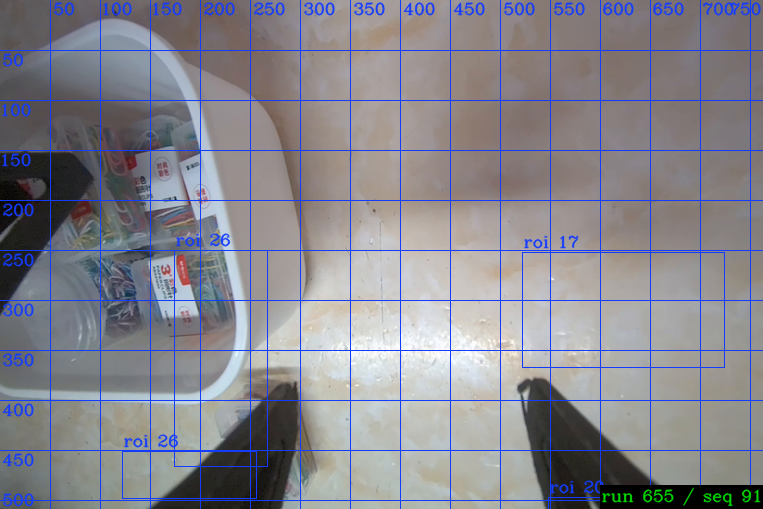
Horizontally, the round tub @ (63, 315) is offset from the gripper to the left.
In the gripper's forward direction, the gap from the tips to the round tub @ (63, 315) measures 81 millimetres.
